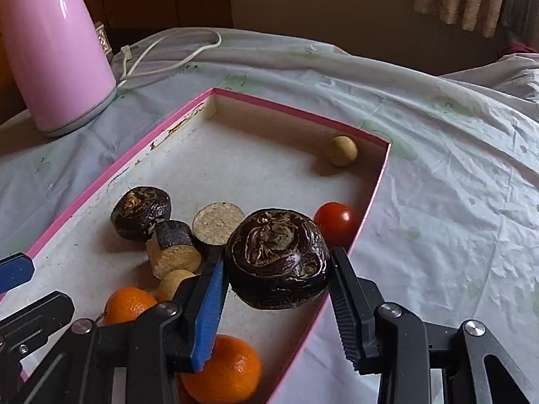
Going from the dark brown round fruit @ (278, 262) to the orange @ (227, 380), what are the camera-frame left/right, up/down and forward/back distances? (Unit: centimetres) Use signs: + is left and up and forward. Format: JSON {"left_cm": 2, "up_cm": -6, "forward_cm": 0}
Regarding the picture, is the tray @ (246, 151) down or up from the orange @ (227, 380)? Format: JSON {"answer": "up"}
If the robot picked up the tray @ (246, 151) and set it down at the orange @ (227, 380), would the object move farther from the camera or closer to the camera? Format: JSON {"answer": "closer"}
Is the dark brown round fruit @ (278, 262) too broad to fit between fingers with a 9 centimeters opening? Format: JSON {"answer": false}
